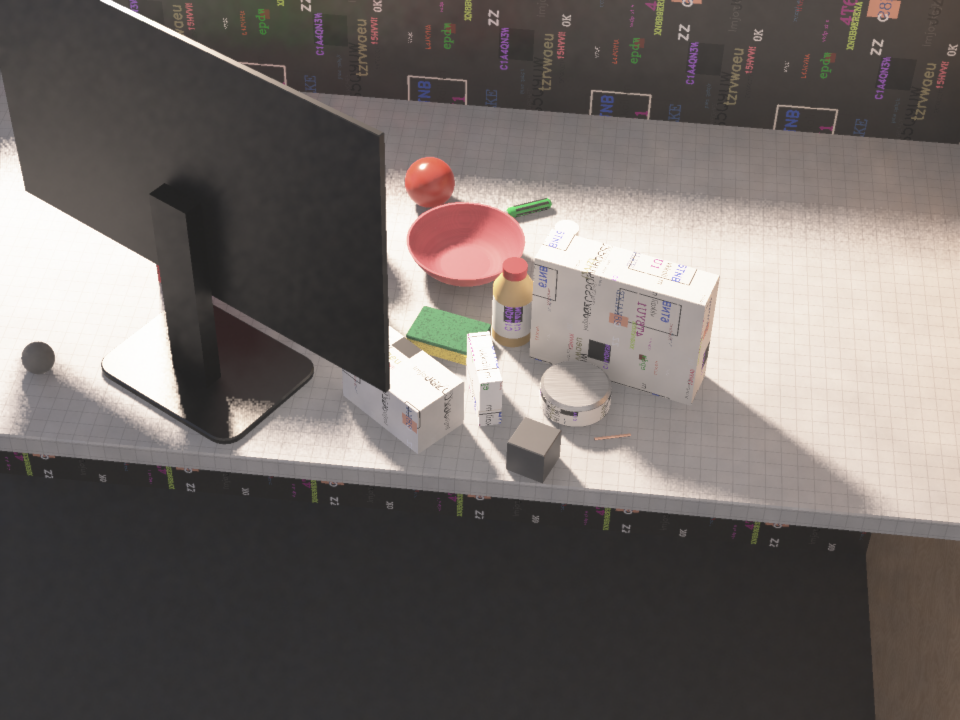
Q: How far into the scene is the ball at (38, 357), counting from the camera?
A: ~7.0 ft
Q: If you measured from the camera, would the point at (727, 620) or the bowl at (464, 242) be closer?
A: the bowl at (464, 242)
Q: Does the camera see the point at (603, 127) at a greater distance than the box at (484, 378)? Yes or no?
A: yes
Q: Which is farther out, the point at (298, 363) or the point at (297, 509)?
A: the point at (297, 509)
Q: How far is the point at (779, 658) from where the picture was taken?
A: ~9.8 ft
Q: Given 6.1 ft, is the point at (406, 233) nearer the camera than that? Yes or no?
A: no
